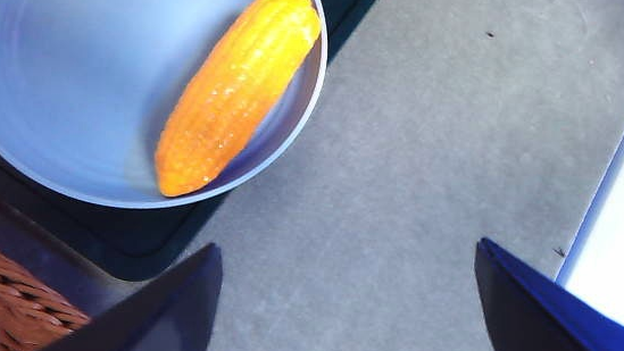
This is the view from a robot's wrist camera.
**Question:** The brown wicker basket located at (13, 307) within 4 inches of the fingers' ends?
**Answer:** No.

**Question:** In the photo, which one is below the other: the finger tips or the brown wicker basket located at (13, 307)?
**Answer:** The brown wicker basket located at (13, 307).

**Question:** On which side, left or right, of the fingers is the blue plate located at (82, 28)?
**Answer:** left

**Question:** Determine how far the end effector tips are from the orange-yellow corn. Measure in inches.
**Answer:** 7.1

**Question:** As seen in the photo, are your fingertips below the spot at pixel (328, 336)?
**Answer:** No.

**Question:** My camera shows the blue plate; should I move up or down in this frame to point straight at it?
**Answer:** up

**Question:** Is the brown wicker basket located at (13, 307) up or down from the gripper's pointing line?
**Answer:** down

